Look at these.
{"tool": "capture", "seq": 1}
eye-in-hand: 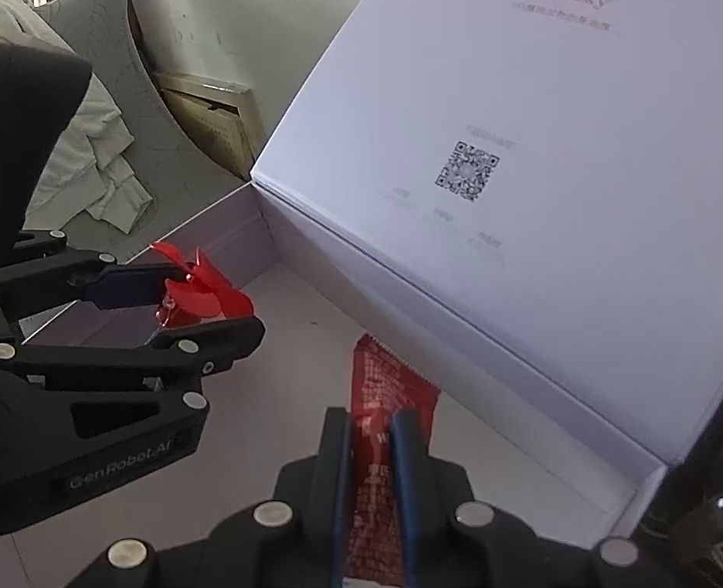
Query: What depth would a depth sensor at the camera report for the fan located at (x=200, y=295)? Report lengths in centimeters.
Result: Approx. 18.3 cm
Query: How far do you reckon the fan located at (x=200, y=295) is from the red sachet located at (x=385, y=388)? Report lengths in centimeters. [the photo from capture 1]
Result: Approx. 9.4 cm
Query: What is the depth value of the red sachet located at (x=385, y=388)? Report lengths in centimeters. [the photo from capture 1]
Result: Approx. 12.6 cm
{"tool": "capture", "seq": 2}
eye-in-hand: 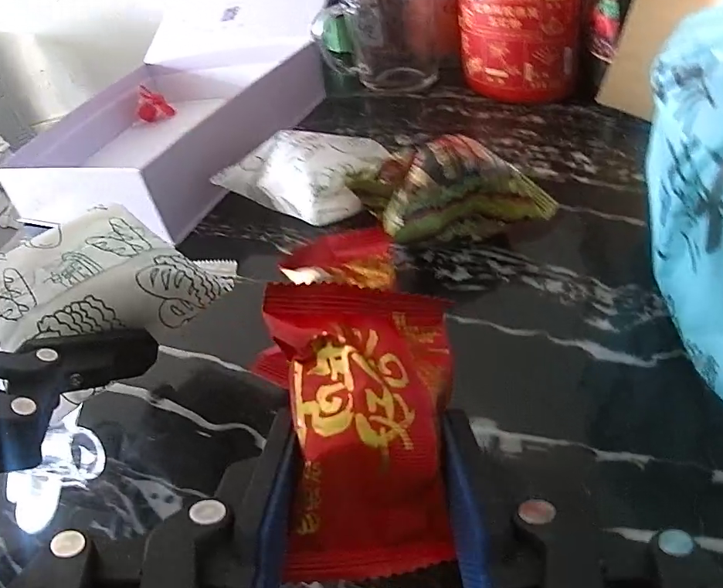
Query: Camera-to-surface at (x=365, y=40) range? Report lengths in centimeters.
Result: Approx. 37.6 cm
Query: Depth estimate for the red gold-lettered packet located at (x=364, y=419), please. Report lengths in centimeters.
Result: Approx. 10.0 cm
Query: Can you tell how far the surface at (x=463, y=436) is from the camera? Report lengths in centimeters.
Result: Approx. 10.0 cm
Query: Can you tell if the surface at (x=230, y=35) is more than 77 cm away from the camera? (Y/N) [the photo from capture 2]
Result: N
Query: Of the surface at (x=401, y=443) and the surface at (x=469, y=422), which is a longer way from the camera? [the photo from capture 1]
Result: The surface at (x=469, y=422)
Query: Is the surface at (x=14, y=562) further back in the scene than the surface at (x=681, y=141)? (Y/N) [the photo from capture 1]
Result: Y
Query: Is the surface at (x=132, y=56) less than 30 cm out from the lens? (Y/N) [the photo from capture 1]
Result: N
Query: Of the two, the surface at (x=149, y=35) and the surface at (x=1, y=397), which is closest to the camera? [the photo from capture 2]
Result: The surface at (x=1, y=397)
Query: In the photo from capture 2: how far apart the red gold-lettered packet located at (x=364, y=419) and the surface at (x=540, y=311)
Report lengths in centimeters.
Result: Approx. 13.6 cm
